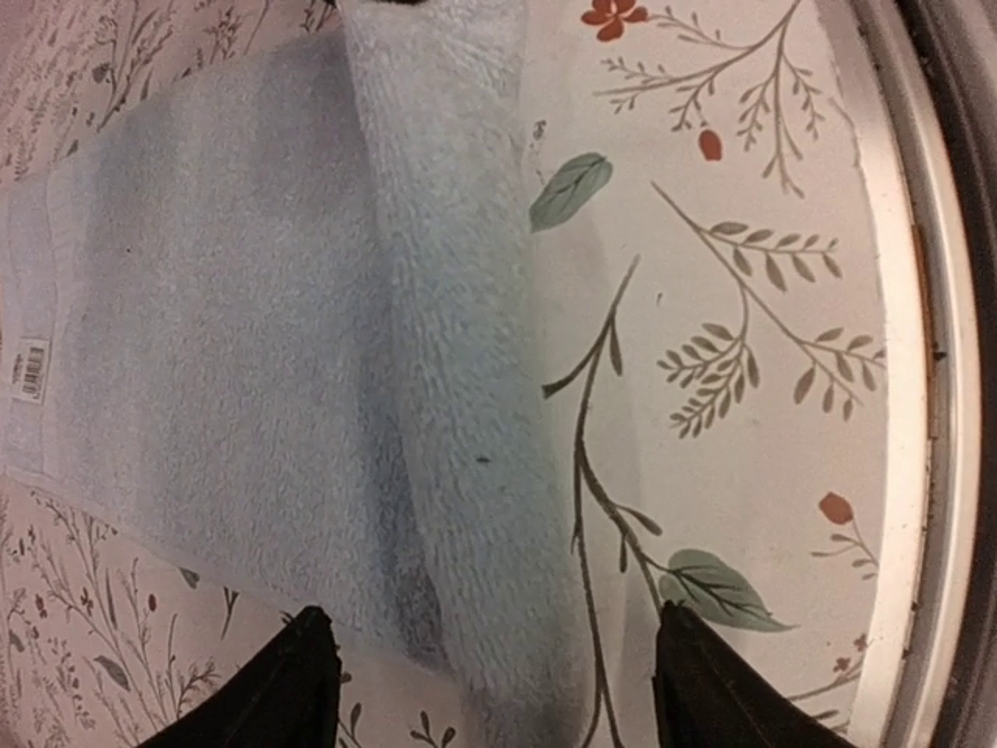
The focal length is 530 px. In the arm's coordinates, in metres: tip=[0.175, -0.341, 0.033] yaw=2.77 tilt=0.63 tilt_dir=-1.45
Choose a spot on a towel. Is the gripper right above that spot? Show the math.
Towel: pixel (268, 362)
Spot straight below the gripper: (524, 602)
Error right in the picture: about -0.076 m
Error up in the picture: about 0.058 m
Picture right, in the arm's axes = (cos(yaw), sin(yaw)) = (cos(2.77), sin(2.77)) = (-0.932, 0.363)
Picture up, in the arm's axes = (-sin(yaw), cos(yaw)) = (-0.363, -0.932)
Move = error right * picture right + error up * picture up = -0.076 * (-0.932, 0.363) + 0.058 * (-0.363, -0.932) = (0.050, -0.082) m
Target = tip + move = (0.175, -0.341) + (0.050, -0.082) = (0.225, -0.423) m
Length of the move = sqrt(0.050^2 + (-0.082)^2) = 0.096 m
Lined up (within 0.02 m)? 0.096 >= 0.02, so no
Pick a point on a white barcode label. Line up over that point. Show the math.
White barcode label: pixel (36, 373)
Spot straight below the gripper: (524, 602)
Error right in the picture: about -0.237 m
Error up in the picture: about 0.060 m
Picture right, in the arm's axes = (cos(yaw), sin(yaw)) = (cos(2.77), sin(2.77)) = (-0.932, 0.363)
Picture up, in the arm's axes = (-sin(yaw), cos(yaw)) = (-0.363, -0.932)
Move = error right * picture right + error up * picture up = -0.237 * (-0.932, 0.363) + 0.060 * (-0.363, -0.932) = (0.199, -0.142) m
Target = tip + move = (0.175, -0.341) + (0.199, -0.142) = (0.374, -0.483) m
Length of the move = sqrt(0.199^2 + (-0.142)^2) = 0.244 m
Lined up to begin with (within 0.02 m)? 0.244 >= 0.02, so no
